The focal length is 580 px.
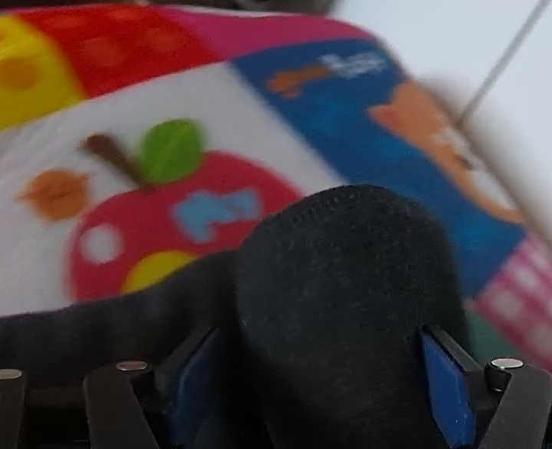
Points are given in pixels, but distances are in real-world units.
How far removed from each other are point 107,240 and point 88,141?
50 mm

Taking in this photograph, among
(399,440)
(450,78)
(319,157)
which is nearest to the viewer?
(399,440)

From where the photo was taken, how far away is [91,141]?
0.799 ft

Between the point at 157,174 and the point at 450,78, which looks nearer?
the point at 157,174

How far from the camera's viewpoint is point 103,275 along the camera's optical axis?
21.0 cm

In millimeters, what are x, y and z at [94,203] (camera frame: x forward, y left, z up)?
(227, 74, 8)

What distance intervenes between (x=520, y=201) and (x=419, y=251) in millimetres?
394

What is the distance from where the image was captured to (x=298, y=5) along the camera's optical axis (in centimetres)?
98.3

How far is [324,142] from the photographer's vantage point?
1.002 feet

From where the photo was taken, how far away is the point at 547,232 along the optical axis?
45.1cm

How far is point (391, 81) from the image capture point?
1.249ft

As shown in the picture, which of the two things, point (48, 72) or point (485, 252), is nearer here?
point (48, 72)

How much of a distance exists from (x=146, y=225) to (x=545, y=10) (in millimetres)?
419

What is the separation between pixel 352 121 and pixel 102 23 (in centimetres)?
15.3

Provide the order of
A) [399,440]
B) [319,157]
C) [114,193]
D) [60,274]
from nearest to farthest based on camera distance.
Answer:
1. [399,440]
2. [60,274]
3. [114,193]
4. [319,157]

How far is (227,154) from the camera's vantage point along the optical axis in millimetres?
272

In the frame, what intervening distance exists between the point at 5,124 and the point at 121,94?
0.061 metres

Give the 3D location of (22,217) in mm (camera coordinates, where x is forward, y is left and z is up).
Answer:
(209, 98, 2)

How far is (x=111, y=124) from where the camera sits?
25.4cm

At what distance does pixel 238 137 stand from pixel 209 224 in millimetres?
58

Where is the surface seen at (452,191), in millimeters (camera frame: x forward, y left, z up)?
(324, -102, 19)

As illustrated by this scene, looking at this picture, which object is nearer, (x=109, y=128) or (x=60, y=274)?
(x=60, y=274)

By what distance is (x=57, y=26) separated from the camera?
0.279 metres
